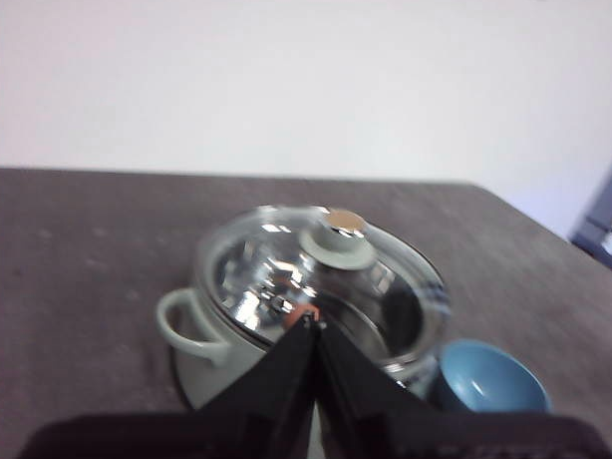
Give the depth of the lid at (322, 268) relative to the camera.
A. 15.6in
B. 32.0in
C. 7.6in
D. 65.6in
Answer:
A.
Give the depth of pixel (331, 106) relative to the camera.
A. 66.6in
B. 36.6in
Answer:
B.
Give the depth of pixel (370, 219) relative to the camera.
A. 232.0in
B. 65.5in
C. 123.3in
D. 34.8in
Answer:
D.
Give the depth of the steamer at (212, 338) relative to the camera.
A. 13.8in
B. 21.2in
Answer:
A.
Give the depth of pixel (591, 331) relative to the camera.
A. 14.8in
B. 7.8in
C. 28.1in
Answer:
C.
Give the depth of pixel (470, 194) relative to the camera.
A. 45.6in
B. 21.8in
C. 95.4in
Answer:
A.
